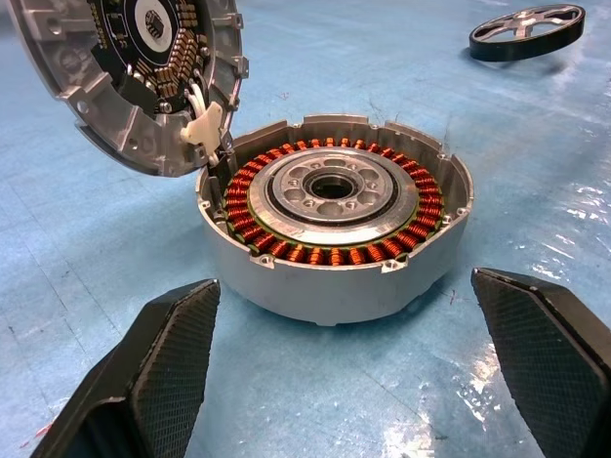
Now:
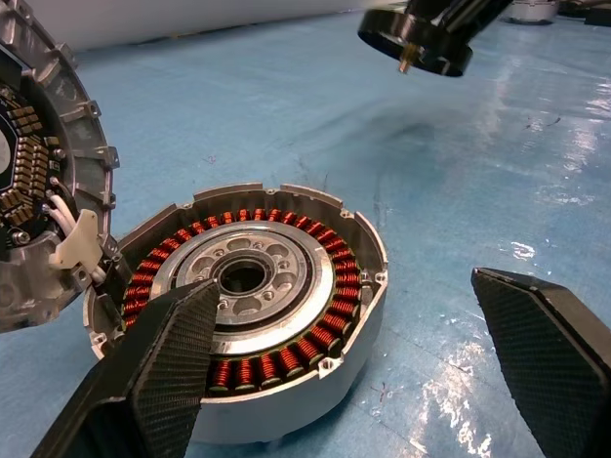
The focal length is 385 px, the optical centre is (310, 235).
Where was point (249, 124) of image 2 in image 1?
[319, 66]
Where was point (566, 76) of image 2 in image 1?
out of view
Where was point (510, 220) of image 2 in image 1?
[585, 166]
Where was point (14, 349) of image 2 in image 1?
[122, 238]
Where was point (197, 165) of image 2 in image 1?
[271, 100]
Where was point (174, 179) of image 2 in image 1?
[250, 111]
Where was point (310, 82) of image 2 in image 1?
[379, 30]
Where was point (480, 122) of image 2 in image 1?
[558, 73]
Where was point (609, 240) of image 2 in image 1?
out of view
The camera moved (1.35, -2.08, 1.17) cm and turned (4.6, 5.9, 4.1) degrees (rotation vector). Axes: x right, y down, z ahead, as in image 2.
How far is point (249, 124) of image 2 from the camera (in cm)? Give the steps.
In image 1: (319, 66)
Lens distortion: small
With the camera's turn undone = (319, 66) rotated by (-4.6, -5.9, -4.1) degrees = (269, 102)
Parallax in y = 102 - 124 = -22 px
Pixels from centre = 102 - 235 = -133 px
Depth = (focal length × move down - pixels from centre × move ahead) / parallax = (385 × (-2.08) - (-133) × 1.17) / (-22) = (-800.8 - (-155.61)) / (-22) = -645.19 / (-22) = 29.3 cm
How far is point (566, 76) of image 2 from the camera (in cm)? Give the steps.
In image 1: out of view, so can't triangulate
Estimated depth ≈ 39.5 cm
